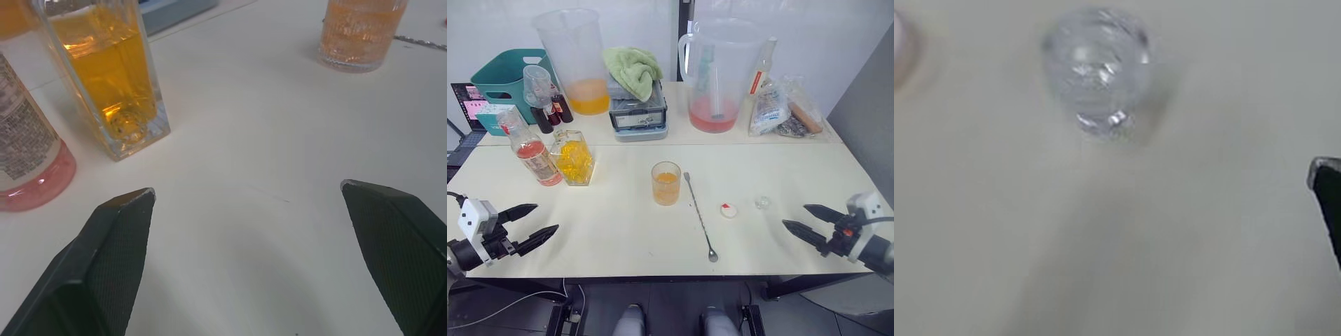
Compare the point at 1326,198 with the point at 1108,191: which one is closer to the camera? point at 1326,198
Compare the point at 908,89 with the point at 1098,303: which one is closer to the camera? point at 1098,303
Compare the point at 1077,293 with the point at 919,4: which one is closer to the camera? point at 1077,293
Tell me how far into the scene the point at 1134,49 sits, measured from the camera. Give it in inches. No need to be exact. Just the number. 8
